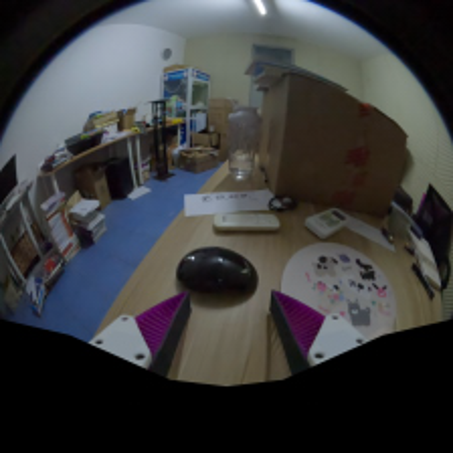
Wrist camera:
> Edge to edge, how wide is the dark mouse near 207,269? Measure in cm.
About 5.4 cm, judging by the image.
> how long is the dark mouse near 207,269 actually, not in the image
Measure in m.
Roughly 0.094 m.
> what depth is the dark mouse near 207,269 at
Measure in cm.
The camera is 20.4 cm from the dark mouse near 207,269.
